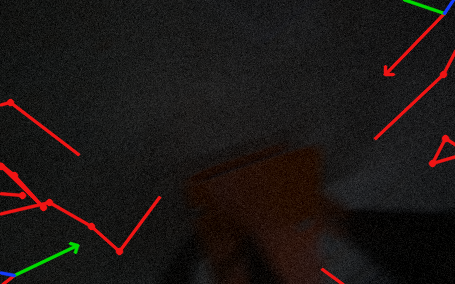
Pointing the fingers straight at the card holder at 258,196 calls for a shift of 0.022 m to the right and 0.028 m up.
